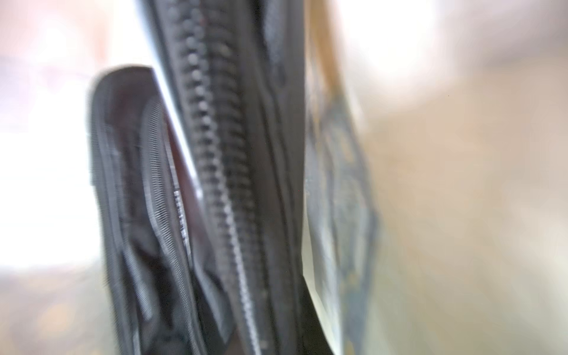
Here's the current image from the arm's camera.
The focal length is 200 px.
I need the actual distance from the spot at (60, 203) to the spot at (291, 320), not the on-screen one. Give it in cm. 28.2
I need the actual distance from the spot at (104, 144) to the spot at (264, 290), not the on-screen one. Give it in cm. 12.3
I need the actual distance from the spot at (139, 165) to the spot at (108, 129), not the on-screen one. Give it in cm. 2.4
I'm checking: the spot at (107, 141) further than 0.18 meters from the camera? No
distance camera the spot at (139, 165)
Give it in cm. 12.1
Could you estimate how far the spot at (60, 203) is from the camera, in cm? 21.1
